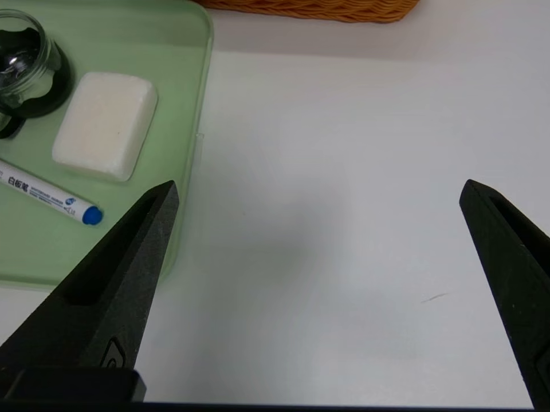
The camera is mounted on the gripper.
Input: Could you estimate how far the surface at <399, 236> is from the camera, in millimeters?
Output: Roughly 289 millimeters.
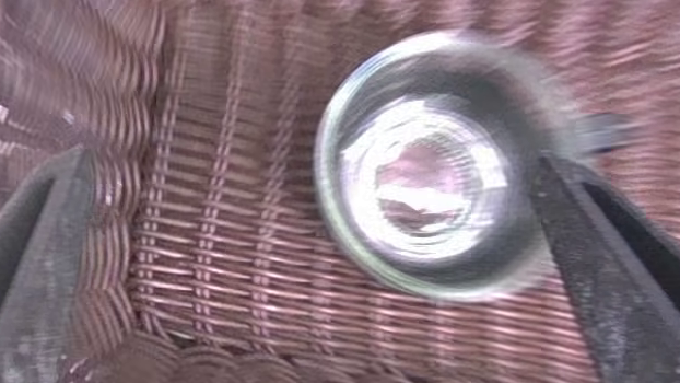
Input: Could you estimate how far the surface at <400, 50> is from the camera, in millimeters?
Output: Roughly 216 millimeters.
